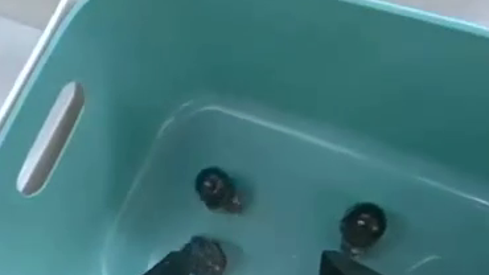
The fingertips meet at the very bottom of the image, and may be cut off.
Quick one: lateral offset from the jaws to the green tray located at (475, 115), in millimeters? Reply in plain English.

To line the gripper up with the green tray located at (475, 115), it needs to move 77 mm to the right.

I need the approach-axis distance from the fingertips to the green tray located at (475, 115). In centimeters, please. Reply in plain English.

The remaining forward travel before the fingers are even with the green tray located at (475, 115) is 5.1 cm.

